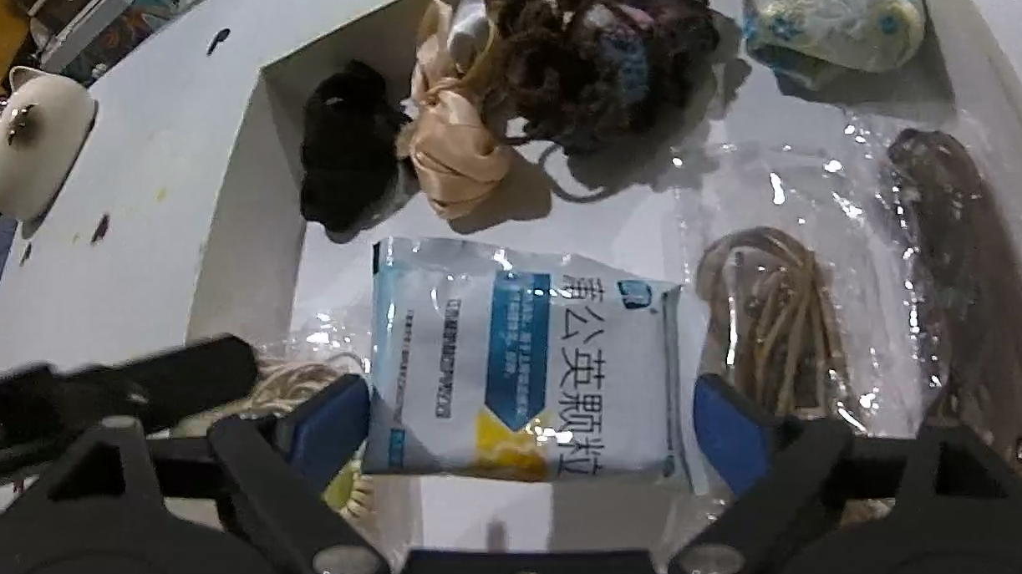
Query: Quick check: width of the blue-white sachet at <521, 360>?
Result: about 69 millimetres
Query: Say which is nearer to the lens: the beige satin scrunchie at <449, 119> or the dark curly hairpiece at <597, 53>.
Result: the dark curly hairpiece
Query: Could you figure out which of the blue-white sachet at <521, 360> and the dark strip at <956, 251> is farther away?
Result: the dark strip
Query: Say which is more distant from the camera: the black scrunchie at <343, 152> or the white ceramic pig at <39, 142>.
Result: the white ceramic pig
